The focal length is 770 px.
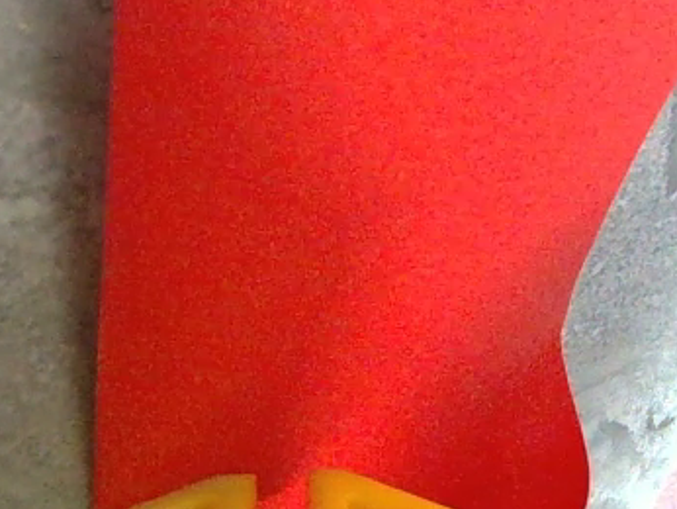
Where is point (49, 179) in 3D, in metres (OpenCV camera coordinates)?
(-0.022, -0.006, 0.055)

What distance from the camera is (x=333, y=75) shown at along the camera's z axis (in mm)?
69

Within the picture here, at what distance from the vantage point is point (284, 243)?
76mm

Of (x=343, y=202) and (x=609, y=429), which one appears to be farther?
(x=609, y=429)

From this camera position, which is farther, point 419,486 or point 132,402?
point 419,486

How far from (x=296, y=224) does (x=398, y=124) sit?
15 millimetres

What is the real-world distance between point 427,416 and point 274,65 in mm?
72

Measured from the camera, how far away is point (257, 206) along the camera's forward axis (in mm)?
71

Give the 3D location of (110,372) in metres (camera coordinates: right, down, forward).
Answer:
(-0.020, 0.011, 0.067)

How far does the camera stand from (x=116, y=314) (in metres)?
0.065

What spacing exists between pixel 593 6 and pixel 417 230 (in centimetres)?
3.7

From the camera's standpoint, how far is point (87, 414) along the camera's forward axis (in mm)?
68

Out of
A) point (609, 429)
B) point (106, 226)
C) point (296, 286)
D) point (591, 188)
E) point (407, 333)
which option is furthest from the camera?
point (609, 429)

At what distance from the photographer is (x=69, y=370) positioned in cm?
6.5

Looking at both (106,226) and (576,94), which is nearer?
(106,226)

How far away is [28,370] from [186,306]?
16 millimetres

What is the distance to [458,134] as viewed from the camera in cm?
8.8

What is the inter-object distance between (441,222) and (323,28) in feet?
0.119

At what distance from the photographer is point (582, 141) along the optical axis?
11.4cm

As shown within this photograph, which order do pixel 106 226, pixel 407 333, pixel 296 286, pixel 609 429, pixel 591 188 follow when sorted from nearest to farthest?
pixel 106 226 → pixel 296 286 → pixel 407 333 → pixel 591 188 → pixel 609 429

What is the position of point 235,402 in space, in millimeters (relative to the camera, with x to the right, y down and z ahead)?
(-11, 16, 83)

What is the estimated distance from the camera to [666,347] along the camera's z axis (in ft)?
0.706
